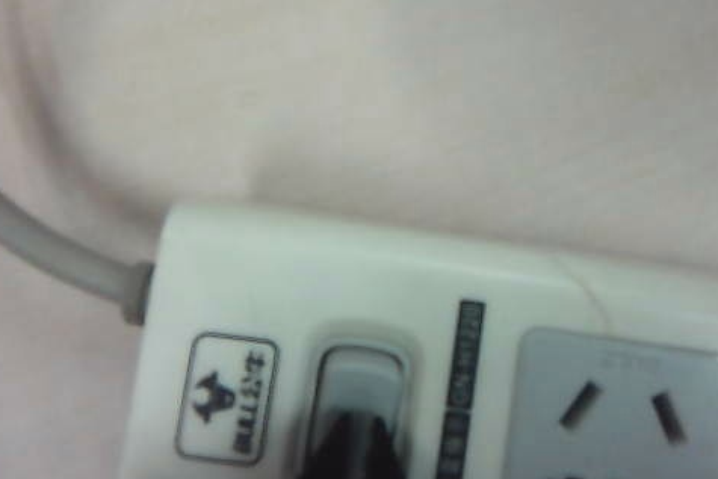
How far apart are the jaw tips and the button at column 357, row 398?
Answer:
6 millimeters.
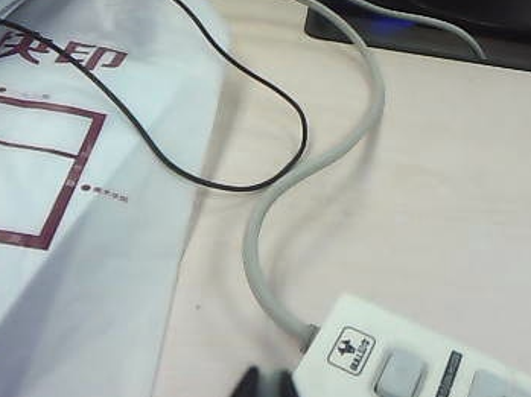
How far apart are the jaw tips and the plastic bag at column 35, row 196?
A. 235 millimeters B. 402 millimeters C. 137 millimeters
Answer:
A. 235 millimeters
